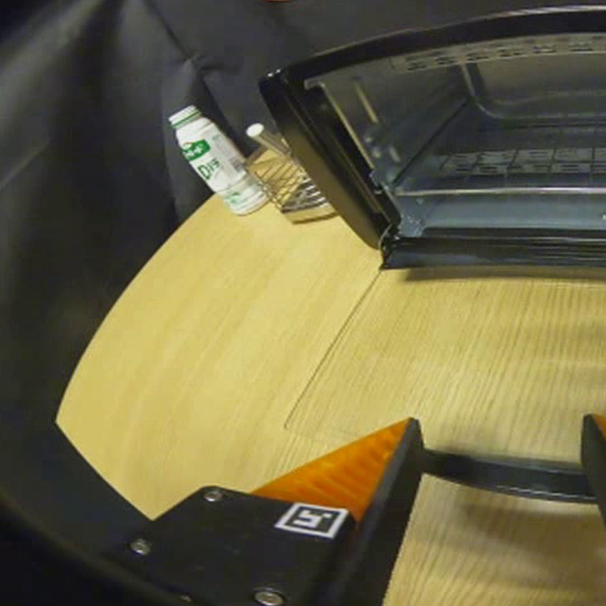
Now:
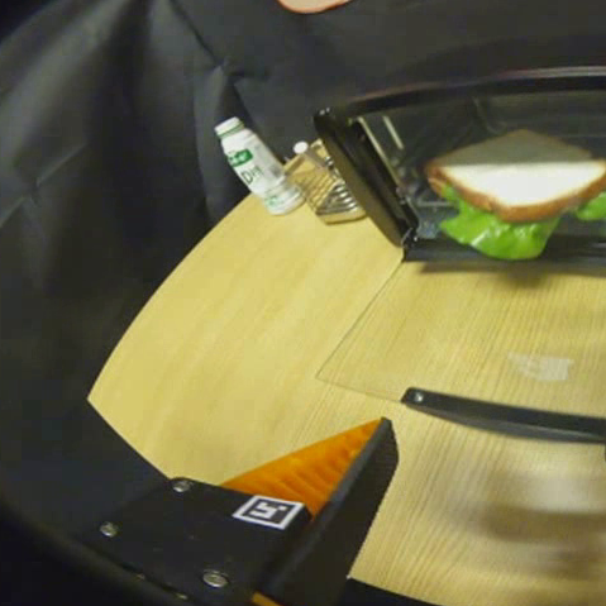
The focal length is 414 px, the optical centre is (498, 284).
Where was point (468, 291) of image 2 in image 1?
[466, 303]
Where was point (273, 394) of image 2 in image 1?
[234, 432]
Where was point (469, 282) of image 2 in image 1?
[467, 292]
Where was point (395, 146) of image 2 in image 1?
[367, 120]
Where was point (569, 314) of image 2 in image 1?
[600, 330]
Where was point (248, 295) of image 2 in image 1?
[207, 308]
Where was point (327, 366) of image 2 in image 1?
[294, 399]
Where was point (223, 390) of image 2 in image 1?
[181, 423]
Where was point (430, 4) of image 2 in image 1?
out of view
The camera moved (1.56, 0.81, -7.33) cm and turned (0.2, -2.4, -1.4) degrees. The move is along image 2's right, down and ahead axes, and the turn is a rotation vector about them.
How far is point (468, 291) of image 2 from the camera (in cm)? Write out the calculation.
Match in image 1: (466, 303)
Lens distortion: small
Without the rotation = (466, 303) rotated by (-0.2, 2.4, 1.4) degrees = (483, 304)
Shift in x = 483 - 468 = 15 px
Pixels from centre = 483 - 498 = -15 px
Depth = (focal length * move right - pixels from centre * move ahead) / shift = (414 * 1.56 - (-15) * (-7.33)) / 15 = (645.84 - 109.95) / 15 = 535.89 / 15 = 35.7 cm
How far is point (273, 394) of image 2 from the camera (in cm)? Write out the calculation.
Match in image 1: (234, 432)
Lens distortion: too large to triangulate
Estimated depth ~ 32.3 cm
